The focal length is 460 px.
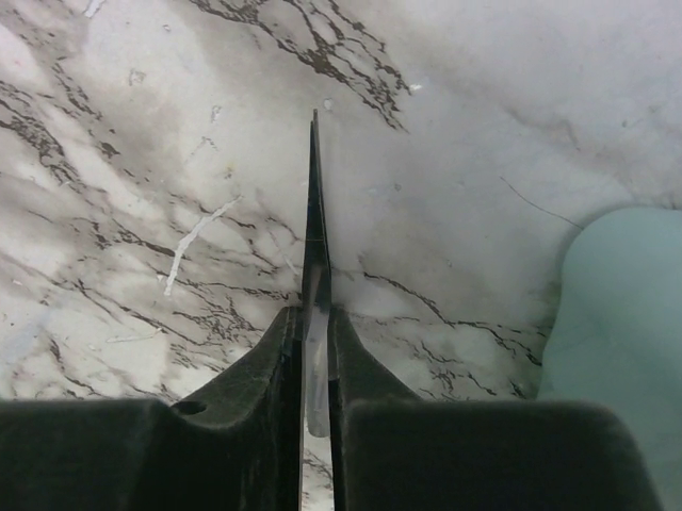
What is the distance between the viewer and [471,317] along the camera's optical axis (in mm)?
155

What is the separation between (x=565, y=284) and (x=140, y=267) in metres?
0.129

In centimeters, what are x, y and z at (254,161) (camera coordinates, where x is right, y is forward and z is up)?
(-2.4, 12.6, 2.6)

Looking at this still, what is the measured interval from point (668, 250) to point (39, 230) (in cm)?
16.6

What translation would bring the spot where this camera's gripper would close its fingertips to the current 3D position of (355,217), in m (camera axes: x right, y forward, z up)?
(0.012, -0.014, 0.031)

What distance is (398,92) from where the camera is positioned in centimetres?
11.8

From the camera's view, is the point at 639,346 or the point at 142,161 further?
the point at 142,161

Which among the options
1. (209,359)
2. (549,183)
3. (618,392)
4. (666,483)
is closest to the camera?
(666,483)

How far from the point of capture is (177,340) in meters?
0.155

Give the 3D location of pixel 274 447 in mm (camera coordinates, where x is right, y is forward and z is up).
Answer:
(-10, 72, -30)

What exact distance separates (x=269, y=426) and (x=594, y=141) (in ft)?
0.374

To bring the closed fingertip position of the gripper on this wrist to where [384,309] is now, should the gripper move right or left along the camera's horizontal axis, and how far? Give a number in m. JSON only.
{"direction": "right", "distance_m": 0.022}

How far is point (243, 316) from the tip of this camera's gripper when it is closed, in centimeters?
2.5

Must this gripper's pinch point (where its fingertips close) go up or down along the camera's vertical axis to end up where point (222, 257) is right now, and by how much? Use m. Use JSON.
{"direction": "up", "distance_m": 0.019}

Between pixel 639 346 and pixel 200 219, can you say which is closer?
pixel 639 346

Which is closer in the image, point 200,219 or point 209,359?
point 200,219

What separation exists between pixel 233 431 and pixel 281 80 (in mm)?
94

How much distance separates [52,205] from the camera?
0.130 meters

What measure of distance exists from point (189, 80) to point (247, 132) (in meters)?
0.019

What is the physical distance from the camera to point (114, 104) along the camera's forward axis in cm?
11.7

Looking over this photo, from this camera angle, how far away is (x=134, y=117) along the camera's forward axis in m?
0.119

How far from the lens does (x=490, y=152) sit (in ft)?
0.417

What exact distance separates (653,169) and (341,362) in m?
0.106

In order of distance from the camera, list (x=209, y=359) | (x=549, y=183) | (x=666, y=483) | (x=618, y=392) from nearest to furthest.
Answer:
(x=666, y=483), (x=618, y=392), (x=549, y=183), (x=209, y=359)

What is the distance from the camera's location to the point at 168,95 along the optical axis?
117 mm

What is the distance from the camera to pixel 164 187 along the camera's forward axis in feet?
0.423

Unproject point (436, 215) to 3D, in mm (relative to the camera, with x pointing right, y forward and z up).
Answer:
(28, 136, 12)
